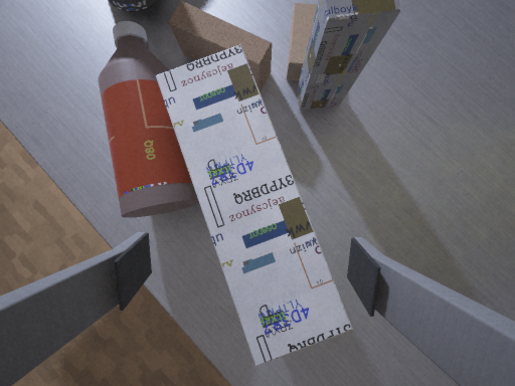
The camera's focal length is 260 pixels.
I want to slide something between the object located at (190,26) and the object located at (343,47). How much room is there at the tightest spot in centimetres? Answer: 3.4 centimeters
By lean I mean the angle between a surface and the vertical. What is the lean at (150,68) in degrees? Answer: 50 degrees
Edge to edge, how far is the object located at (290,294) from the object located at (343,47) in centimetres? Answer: 5.2 centimeters
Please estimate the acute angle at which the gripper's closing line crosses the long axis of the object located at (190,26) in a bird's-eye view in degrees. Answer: 26 degrees
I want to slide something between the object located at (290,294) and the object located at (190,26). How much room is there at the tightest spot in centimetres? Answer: 3.3 centimeters
